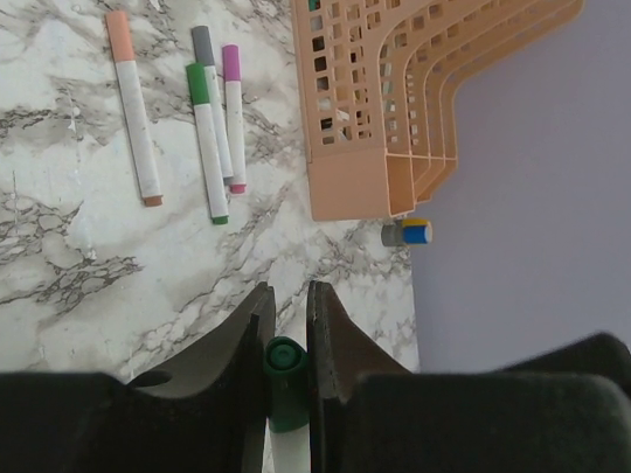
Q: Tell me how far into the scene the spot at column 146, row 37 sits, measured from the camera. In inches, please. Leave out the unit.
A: 12.2
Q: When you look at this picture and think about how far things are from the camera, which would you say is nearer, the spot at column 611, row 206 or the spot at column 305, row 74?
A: spot at column 305, row 74
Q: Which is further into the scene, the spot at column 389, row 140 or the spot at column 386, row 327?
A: spot at column 386, row 327
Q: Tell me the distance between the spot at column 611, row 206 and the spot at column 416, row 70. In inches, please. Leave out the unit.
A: 13.6
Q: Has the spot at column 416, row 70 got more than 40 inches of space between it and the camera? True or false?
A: false
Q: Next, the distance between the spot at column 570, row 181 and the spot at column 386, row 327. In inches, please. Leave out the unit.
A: 13.7
